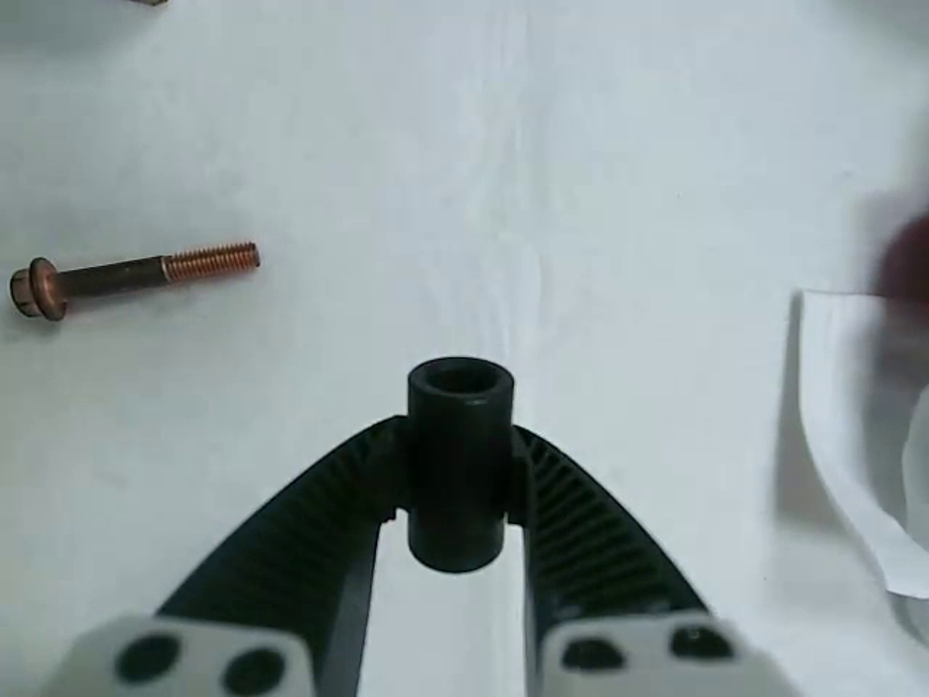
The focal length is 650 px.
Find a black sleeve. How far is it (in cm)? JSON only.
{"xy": [459, 401], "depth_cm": 11.4}
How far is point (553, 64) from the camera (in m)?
0.236
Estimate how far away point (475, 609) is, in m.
0.232
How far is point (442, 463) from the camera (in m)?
0.119
